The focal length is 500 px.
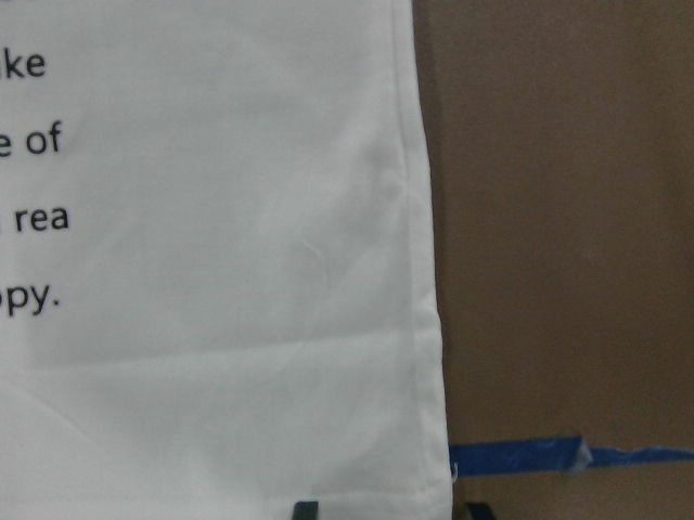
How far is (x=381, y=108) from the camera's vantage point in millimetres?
144

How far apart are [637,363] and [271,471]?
114mm

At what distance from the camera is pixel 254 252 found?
148 mm

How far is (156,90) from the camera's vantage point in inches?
5.74

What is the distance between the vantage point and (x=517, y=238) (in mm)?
148

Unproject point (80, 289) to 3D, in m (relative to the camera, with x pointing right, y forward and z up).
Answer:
(-0.080, 0.150, -0.009)

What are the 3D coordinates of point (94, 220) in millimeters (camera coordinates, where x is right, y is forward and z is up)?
(-75, 148, 11)

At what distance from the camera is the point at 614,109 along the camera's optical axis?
0.145 metres

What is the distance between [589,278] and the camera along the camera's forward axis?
14.8 cm

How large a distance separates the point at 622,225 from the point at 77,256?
0.530ft

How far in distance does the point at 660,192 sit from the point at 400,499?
0.392 ft

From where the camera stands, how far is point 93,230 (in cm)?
14.9

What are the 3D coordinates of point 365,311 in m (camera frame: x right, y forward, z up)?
(0.005, 0.148, -0.016)

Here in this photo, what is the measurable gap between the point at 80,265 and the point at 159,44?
0.227 feet

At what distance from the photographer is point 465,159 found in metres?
0.147

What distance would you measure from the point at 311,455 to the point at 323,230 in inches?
2.67

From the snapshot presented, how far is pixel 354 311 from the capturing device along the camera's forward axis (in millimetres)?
148

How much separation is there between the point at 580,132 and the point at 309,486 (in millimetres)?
132
